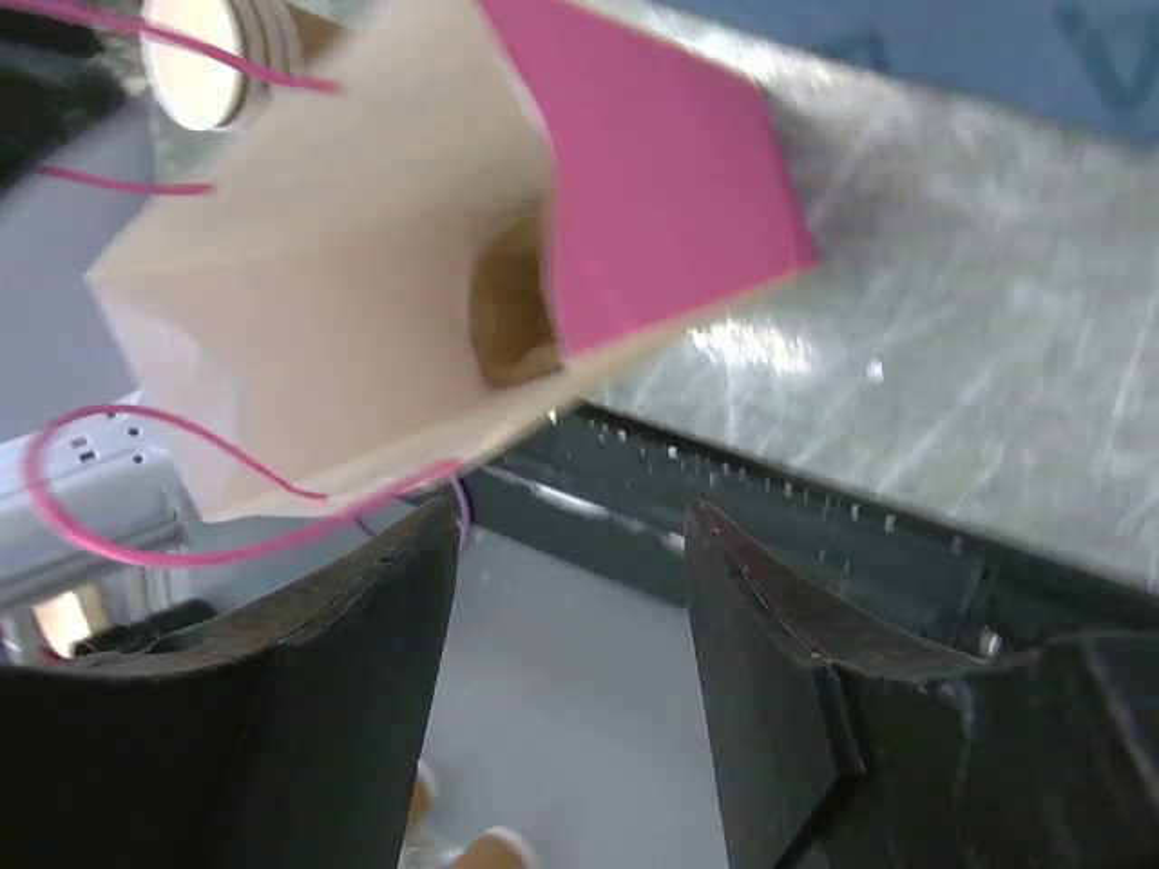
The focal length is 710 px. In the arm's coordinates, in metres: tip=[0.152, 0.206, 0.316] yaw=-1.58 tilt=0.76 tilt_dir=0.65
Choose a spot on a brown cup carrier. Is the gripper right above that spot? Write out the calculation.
Brown cup carrier: pixel (513, 335)
Where the gripper would land: (865, 325)
Offset right in the image ≈ -0.204 m
Offset up in the image ≈ -0.015 m
Image right, in the arm's axes = (cos(yaw), sin(yaw)) = (cos(-1.58), sin(-1.58)) = (-0.009, -1.000)
Image up, in the arm's axes = (-sin(yaw), cos(yaw)) = (1.000, -0.009)
Move = offset right × image right + offset up × image up = -0.204 × (-0.009, -1.000) + (-0.015) × (1.000, -0.009) = (-0.013, 0.204) m
Goal = tip + move = (0.152, 0.206) + (-0.013, 0.204) = (0.139, 0.410) m
Distance to move = √((-0.013)² + 0.204²) = 0.204 m
Lined up (within 0.02 m)? 0.204 ≥ 0.02, so no
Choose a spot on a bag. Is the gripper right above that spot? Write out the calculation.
Bag: pixel (319, 308)
Where the gripper would land: (865, 325)
Offset right in the image ≈ -0.224 m
Offset up in the image ≈ 0.016 m
Image right, in the arm's axes = (cos(yaw), sin(yaw)) = (cos(-1.58), sin(-1.58)) = (-0.009, -1.000)
Image up, in the arm's axes = (-sin(yaw), cos(yaw)) = (1.000, -0.009)
Move = offset right × image right + offset up × image up = -0.224 × (-0.009, -1.000) + 0.016 × (1.000, -0.009) = (0.018, 0.224) m
Goal = tip + move = (0.152, 0.206) + (0.018, 0.224) = (0.170, 0.430) m
Distance to move = √(0.018² + 0.224²) = 0.225 m
Lined up (within 0.02 m)? 0.225 ≥ 0.02, so no
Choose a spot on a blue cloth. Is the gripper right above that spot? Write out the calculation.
Blue cloth: pixel (1072, 62)
Where the gripper would land: (865, 325)
Offset right in the image ≈ 0.079 m
Offset up in the image ≈ 0.128 m
Image right, in the arm's axes = (cos(yaw), sin(yaw)) = (cos(-1.58), sin(-1.58)) = (-0.009, -1.000)
Image up, in the arm's axes = (-sin(yaw), cos(yaw)) = (1.000, -0.009)
Move = offset right × image right + offset up × image up = 0.079 × (-0.009, -1.000) + 0.128 × (1.000, -0.009) = (0.127, -0.080) m
Goal = tip + move = (0.152, 0.206) + (0.127, -0.080) = (0.279, 0.126) m
Distance to move = √(0.127² + (-0.080)²) = 0.150 m
Lined up (within 0.02 m)? 0.150 ≥ 0.02, so no
